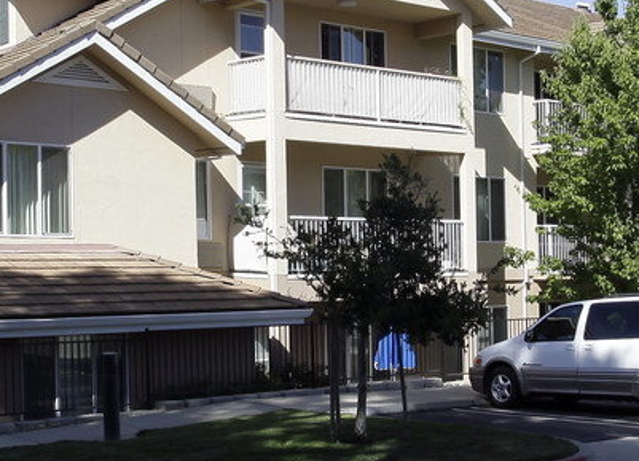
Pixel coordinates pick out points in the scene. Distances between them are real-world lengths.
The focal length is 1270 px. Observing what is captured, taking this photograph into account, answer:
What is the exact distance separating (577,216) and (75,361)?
1363cm

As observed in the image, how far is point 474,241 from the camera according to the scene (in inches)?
1134

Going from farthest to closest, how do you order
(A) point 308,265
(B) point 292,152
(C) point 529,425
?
(B) point 292,152, (C) point 529,425, (A) point 308,265

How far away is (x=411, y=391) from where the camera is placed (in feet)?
83.5

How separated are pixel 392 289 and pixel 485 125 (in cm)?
1716

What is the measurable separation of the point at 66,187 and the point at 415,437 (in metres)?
9.50

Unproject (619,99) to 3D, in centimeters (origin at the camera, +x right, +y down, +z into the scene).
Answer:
(681, -298, 2880)

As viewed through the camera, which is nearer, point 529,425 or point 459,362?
point 529,425

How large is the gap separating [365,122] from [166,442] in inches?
458

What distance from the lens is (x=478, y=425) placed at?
1889 centimetres

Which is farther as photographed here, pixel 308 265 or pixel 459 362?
pixel 459 362

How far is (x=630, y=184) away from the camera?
29.4 meters

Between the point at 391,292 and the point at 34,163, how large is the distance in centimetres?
983

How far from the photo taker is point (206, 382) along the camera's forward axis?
23.0 m

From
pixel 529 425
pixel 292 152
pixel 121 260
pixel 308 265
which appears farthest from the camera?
pixel 292 152

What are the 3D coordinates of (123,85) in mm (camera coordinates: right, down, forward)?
(-3730, -2760, 24005)

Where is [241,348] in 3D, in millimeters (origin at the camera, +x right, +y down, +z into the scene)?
(-1448, 2169, 23750)

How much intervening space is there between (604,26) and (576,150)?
318 cm

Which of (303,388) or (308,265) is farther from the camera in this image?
(303,388)

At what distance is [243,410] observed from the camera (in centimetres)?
2130

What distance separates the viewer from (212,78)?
26678 mm

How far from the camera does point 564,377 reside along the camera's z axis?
68.3ft

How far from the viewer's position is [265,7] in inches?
1024
